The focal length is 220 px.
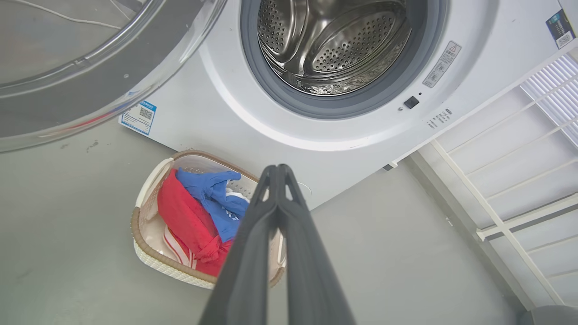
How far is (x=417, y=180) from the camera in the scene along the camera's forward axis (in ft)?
5.292

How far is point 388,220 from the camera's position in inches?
42.57

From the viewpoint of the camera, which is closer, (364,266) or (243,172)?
(243,172)

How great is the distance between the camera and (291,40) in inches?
29.14

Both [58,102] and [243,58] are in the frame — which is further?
[243,58]

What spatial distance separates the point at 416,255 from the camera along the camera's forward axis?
1050 millimetres

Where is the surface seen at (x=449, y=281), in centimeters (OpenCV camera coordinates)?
(82.6, 63.2, 108.6)

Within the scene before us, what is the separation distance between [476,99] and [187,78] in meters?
0.566

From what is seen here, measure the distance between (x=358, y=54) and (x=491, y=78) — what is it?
17.85 inches

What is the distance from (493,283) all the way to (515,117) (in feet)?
3.705

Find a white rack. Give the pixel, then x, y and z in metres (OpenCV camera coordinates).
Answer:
(519,149), at (1.607, -0.055, 1.450)

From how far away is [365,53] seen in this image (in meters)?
0.761

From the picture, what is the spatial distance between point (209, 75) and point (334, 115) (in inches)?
10.74

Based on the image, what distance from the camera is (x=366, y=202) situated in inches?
41.77

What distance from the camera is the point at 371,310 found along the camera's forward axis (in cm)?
71.0

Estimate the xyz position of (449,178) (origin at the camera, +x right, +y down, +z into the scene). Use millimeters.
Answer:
(1326, 179, 1776)

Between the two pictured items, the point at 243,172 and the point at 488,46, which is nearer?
the point at 488,46

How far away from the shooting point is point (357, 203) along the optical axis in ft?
3.316

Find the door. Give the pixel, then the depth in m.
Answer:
(68, 67), 0.215 m
